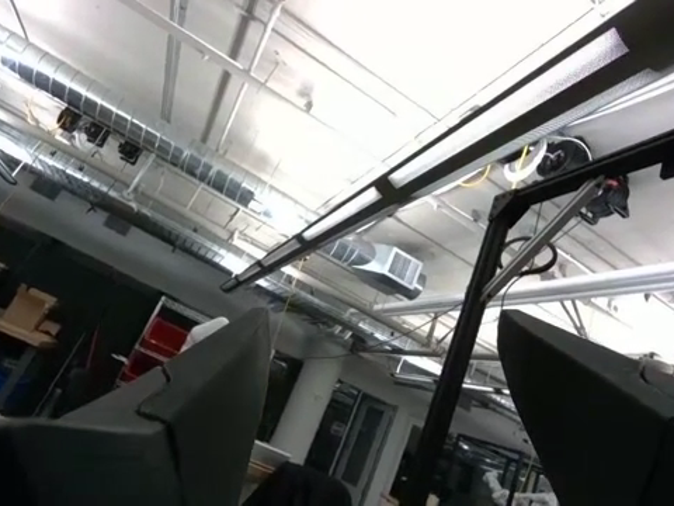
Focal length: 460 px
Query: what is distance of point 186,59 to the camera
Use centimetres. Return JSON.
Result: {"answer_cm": 338.3}
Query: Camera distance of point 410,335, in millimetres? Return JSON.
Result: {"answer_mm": 5741}
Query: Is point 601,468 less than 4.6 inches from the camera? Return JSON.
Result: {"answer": true}
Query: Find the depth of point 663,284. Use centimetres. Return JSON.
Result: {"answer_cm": 255.8}
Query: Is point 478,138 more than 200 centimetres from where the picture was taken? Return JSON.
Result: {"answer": false}
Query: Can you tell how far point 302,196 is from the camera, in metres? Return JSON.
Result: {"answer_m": 4.318}
